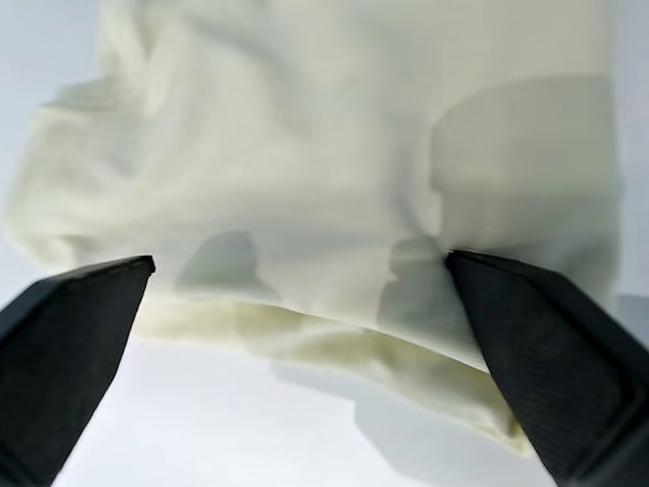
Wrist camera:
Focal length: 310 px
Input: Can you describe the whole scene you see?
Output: A rumpled, cream-coloured piece of fabric lies on a plain white surface. The two dark fingers of the gripper reach in from the lower left and lower right, and soft shadows fall across the cloth and the surface.
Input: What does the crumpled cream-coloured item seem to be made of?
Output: It seems to be made of soft fabric.
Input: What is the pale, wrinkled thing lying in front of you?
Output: A piece of cloth
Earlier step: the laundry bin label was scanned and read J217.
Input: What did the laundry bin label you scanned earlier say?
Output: The laundry bin label read J217.
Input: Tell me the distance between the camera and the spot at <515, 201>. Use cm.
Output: About 8.7 centimetres.
